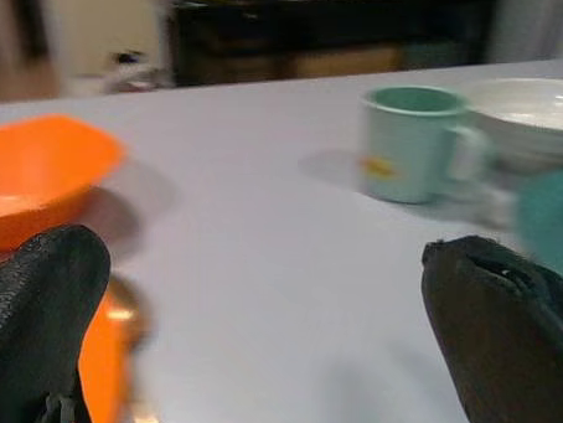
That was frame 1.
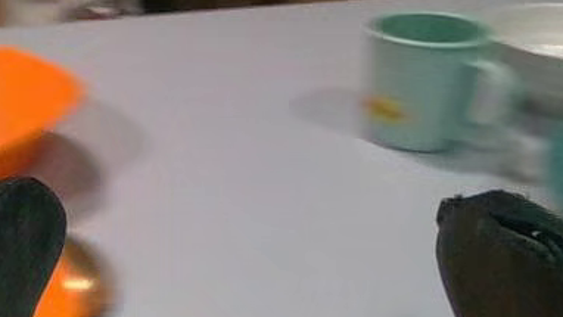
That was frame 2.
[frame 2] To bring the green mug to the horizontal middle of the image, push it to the left.
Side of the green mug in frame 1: right.
